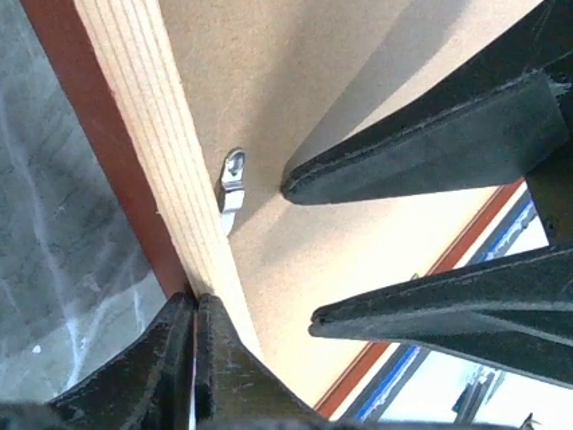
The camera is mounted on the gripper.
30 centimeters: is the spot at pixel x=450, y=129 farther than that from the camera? no
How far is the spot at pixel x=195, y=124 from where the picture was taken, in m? 0.128 meters
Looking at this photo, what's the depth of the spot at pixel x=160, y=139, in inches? 4.2 inches
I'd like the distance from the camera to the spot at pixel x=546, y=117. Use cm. 15.1 centimeters
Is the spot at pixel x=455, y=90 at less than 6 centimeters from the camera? no
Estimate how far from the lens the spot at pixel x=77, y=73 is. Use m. 0.098 meters
